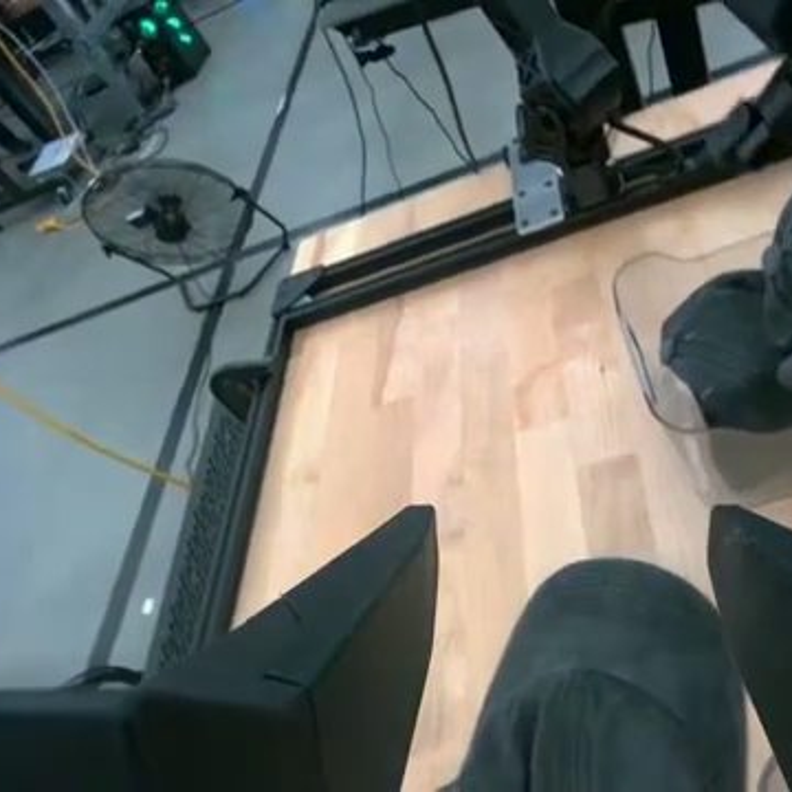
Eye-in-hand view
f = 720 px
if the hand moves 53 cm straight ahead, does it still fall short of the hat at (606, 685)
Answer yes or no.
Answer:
no
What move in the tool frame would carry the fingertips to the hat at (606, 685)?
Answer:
right: 1.9 in; down: 8.8 in; forward: 8.6 in
